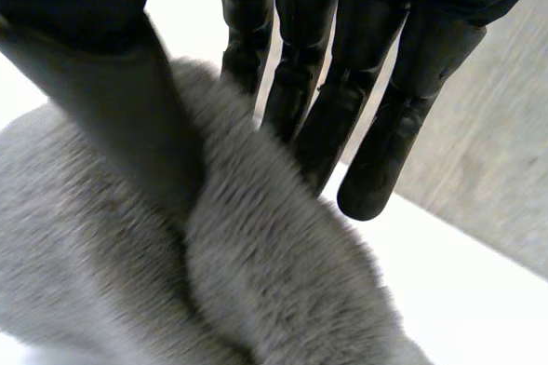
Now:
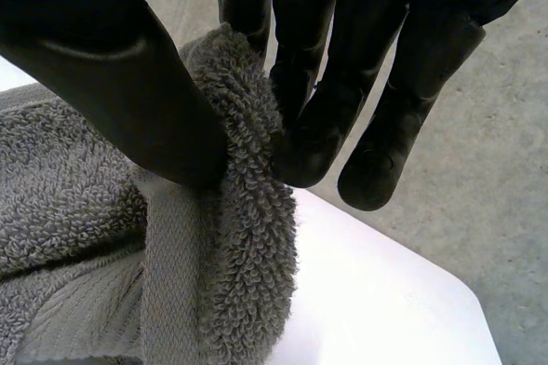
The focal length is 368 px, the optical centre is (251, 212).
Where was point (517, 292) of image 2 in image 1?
out of view
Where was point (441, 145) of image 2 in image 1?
out of view
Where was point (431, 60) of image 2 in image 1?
on the gripper
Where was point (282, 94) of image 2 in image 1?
moved
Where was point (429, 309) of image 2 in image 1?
out of view
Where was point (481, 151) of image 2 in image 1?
out of view
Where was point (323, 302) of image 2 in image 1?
out of view
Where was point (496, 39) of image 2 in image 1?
out of view
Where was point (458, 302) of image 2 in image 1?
out of view
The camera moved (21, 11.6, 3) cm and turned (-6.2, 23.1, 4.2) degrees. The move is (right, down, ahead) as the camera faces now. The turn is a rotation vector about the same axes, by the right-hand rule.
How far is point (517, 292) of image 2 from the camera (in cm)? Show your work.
Same point in image 1: out of view, so can't triangulate
Depth by eye: about 58.2 cm
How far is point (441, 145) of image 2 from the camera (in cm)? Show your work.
Same point in image 1: out of view, so can't triangulate
Depth by eye: about 55.6 cm
